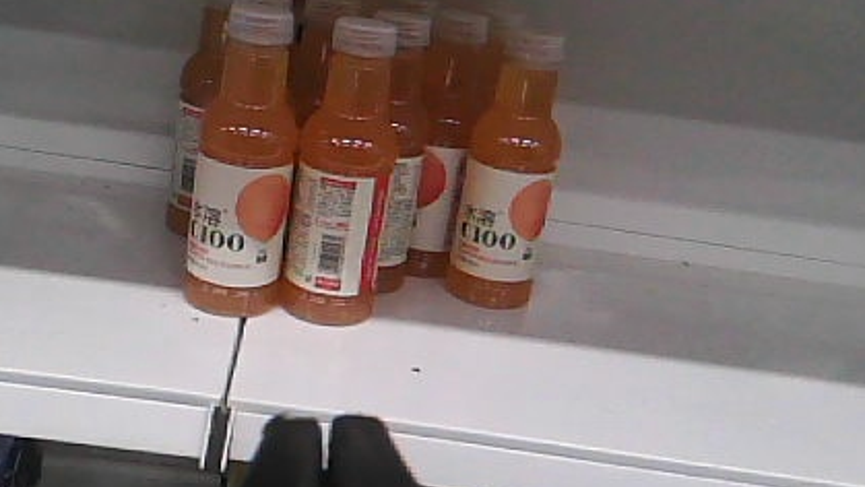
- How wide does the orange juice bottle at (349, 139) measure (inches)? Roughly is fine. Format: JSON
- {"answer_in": 2}
